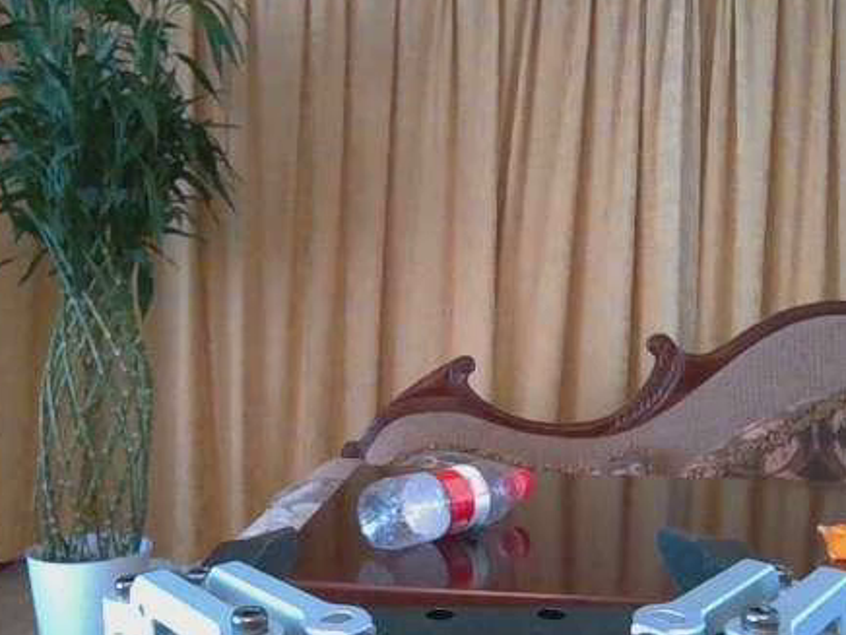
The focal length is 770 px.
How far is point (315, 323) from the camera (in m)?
2.730
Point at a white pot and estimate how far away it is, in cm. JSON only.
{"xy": [68, 589], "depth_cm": 200.8}
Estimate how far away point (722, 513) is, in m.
0.811
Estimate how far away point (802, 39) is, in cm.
260.8
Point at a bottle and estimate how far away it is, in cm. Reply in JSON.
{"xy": [412, 509], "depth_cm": 67.1}
